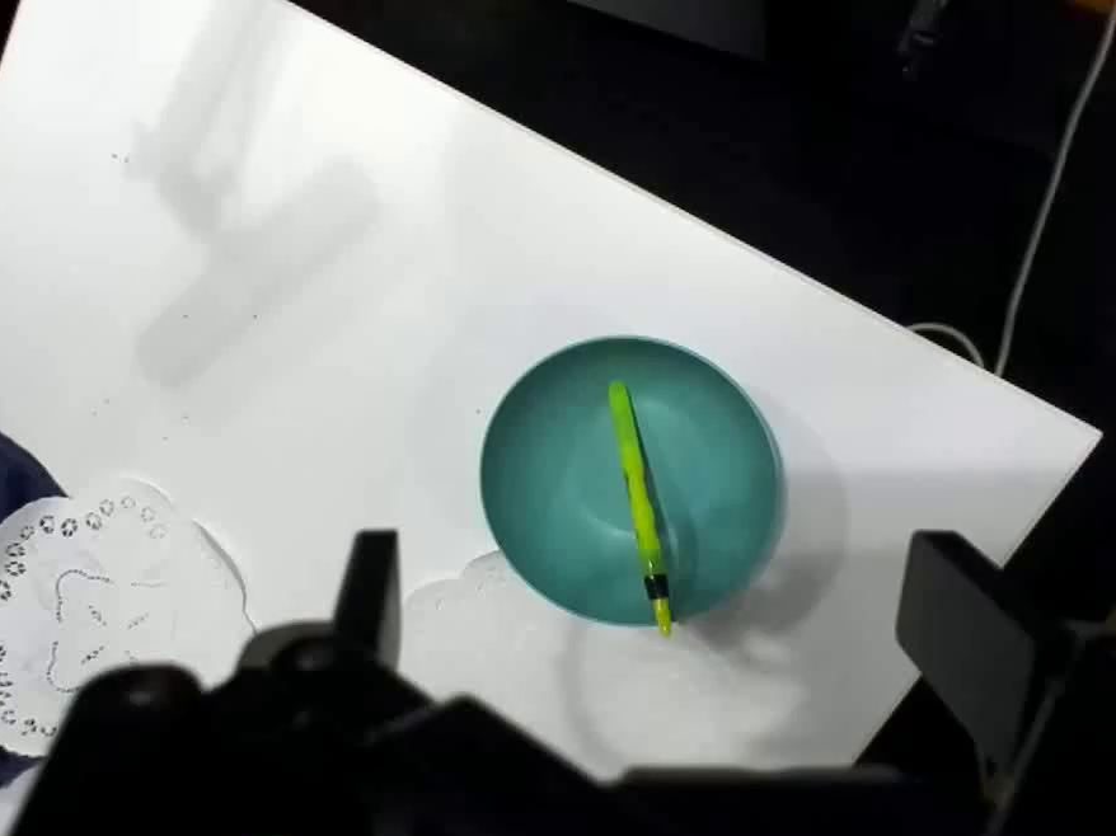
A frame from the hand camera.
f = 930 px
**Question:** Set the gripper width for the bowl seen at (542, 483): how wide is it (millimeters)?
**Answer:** Around 173 millimeters

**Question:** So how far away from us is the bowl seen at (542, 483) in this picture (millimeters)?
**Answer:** Around 606 millimeters

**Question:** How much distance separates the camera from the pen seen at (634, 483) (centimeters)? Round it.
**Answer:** Around 57 centimeters

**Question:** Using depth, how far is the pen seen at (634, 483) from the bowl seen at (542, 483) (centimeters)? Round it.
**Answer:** Around 6 centimeters

